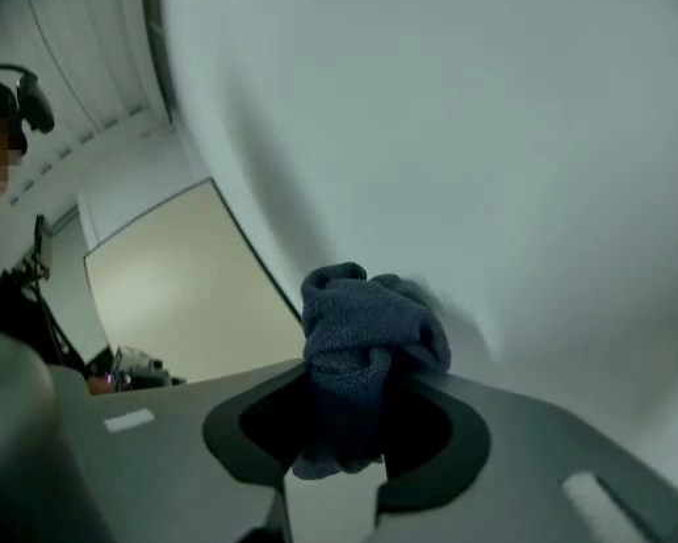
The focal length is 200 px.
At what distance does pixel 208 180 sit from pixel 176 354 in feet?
3.006

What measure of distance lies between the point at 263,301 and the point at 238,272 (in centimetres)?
18.3

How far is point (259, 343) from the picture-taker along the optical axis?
841 mm

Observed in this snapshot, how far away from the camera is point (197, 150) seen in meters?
1.044

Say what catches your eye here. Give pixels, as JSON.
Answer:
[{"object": "cloth", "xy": [364, 338]}]

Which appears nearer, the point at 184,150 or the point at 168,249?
the point at 168,249

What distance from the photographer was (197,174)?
3.964 ft

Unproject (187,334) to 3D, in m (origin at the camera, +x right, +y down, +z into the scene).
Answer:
(-0.687, 0.288, 0.768)

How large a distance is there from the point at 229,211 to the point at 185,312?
545 millimetres

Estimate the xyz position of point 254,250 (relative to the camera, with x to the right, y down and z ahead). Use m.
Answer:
(-0.414, -0.101, 0.933)

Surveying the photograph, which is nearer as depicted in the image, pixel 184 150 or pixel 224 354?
pixel 224 354

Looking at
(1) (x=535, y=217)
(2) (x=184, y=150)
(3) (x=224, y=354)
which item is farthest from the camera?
(2) (x=184, y=150)

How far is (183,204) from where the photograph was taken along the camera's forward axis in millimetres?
897

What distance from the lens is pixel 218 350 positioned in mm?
789

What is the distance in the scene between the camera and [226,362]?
0.786 meters

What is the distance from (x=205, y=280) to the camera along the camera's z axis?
33.27 inches

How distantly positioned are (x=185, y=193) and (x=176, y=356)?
2.744ft

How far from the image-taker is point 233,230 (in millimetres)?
935
